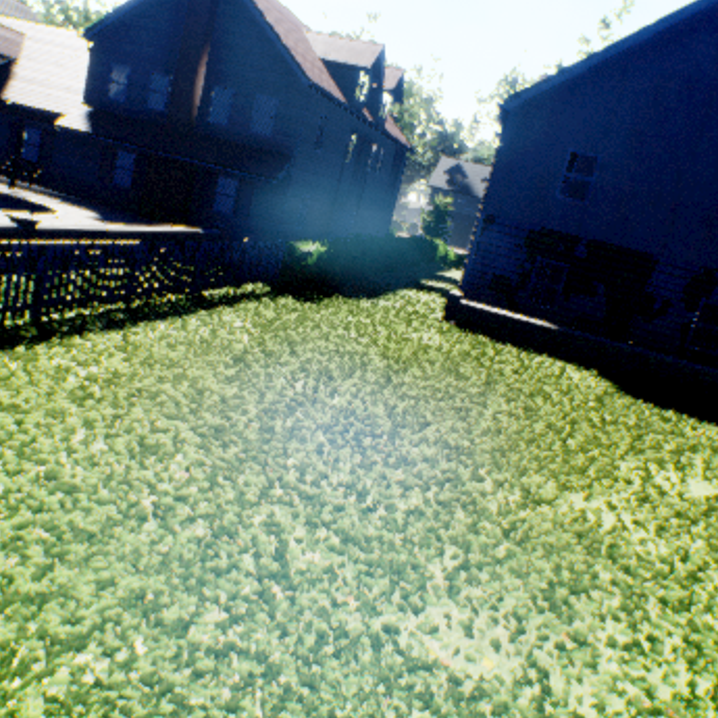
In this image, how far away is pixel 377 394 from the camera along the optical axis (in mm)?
11180

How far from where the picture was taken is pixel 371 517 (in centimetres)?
700

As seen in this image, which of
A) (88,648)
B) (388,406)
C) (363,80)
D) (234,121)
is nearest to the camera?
(88,648)

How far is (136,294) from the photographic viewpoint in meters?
13.2

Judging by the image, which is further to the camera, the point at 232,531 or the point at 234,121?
the point at 234,121

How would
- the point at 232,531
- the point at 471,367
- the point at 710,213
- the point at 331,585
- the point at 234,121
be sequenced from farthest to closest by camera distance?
the point at 234,121
the point at 710,213
the point at 471,367
the point at 232,531
the point at 331,585

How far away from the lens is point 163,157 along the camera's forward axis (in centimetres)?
2741

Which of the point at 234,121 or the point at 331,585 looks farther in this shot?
the point at 234,121

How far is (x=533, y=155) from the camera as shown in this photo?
20.9m

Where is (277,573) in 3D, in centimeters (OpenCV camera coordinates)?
(-68, 177, 569)

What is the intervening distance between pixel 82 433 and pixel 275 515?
2431 millimetres

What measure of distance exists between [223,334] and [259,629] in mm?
8380

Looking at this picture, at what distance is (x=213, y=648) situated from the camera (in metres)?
4.60

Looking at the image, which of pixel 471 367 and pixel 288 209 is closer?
pixel 471 367

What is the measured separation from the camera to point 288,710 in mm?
4331

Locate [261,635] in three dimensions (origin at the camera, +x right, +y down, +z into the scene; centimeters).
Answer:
(-70, 197, 494)

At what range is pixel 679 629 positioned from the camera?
6.41 meters

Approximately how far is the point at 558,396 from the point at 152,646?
37.5 feet

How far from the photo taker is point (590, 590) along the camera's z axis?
6774 millimetres

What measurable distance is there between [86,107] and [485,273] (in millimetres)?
19442

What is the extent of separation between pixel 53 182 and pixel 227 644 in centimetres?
2994

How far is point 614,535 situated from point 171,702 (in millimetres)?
5691

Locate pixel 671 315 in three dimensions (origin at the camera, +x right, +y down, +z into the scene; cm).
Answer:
(966, -142, 2065)
